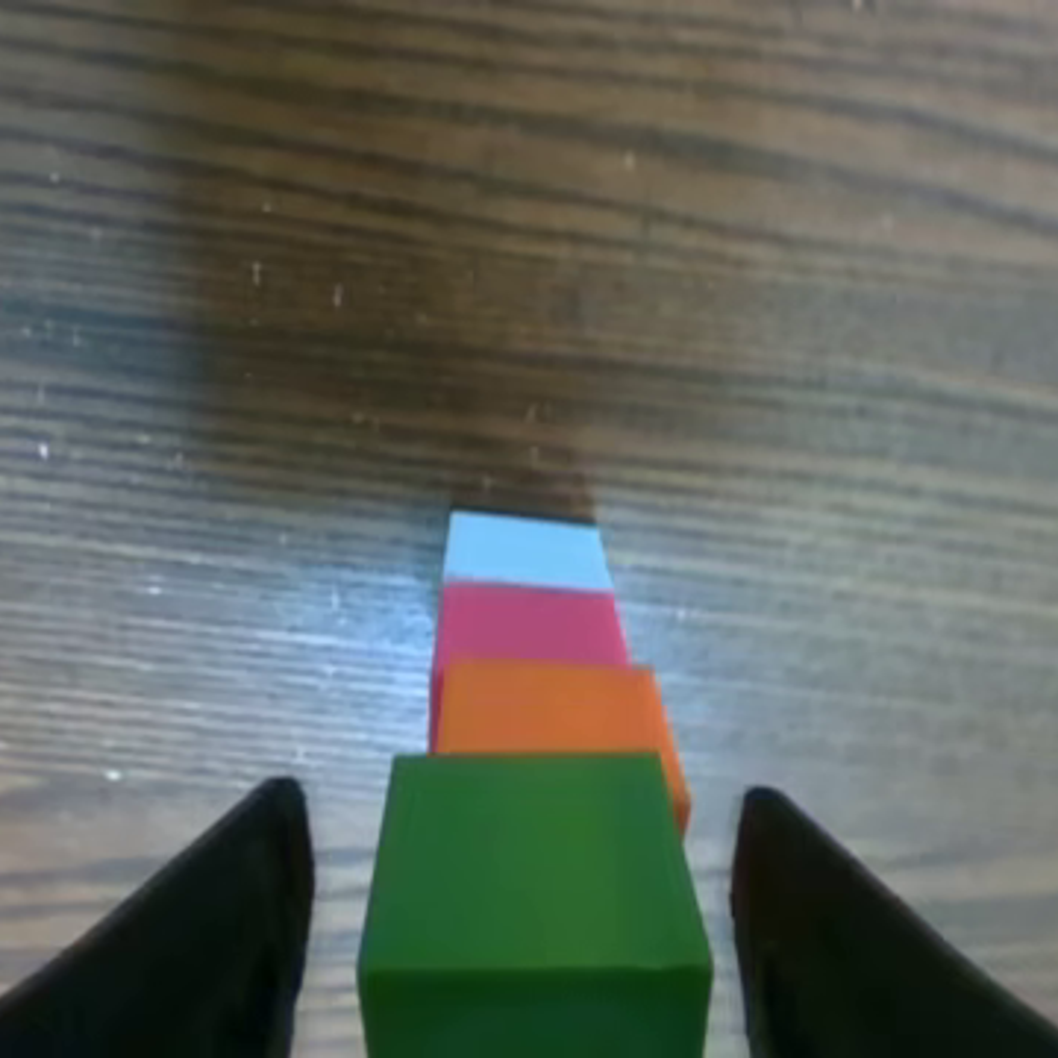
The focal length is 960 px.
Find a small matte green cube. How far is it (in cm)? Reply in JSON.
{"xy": [536, 944], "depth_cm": 7.0}
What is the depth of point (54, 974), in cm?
6.1
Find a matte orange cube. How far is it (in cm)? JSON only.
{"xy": [524, 706], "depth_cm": 10.8}
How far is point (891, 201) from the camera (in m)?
0.149
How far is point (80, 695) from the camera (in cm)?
17.8
